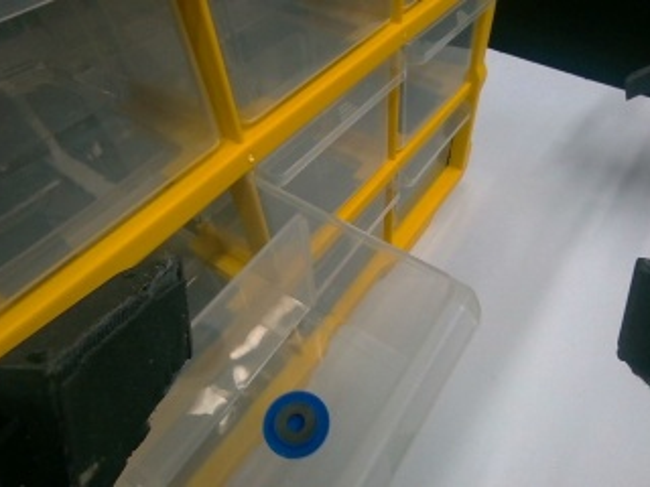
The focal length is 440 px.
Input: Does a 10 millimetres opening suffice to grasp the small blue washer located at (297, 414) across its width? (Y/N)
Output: N
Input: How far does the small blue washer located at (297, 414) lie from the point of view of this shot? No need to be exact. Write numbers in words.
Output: one hundred ninety-four millimetres
